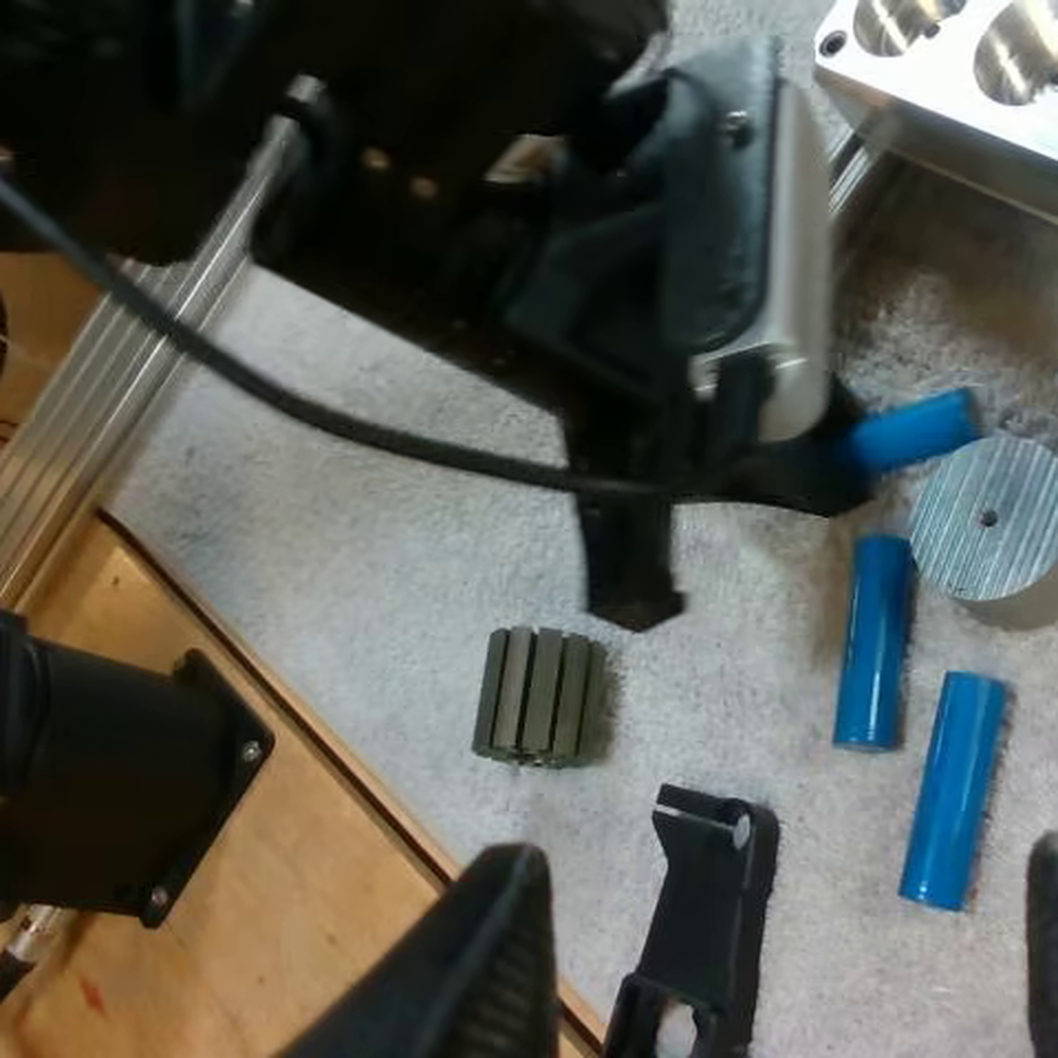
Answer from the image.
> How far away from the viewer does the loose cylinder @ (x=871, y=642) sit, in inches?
around 15.3 in
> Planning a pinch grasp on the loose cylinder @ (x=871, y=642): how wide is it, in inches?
around 0.7 in
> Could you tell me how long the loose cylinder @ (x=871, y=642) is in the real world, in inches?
around 2.5 in
